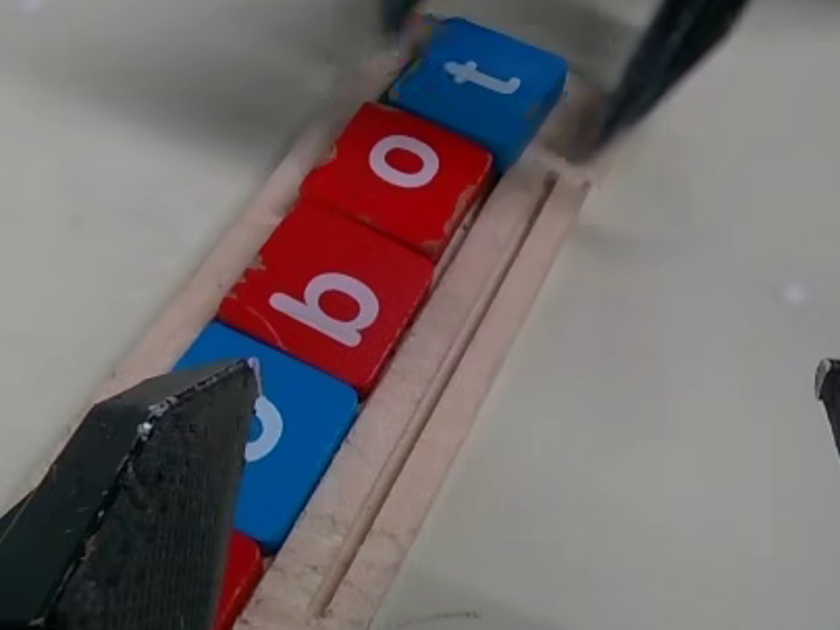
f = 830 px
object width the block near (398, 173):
3.1 cm
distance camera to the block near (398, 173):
16.9 cm
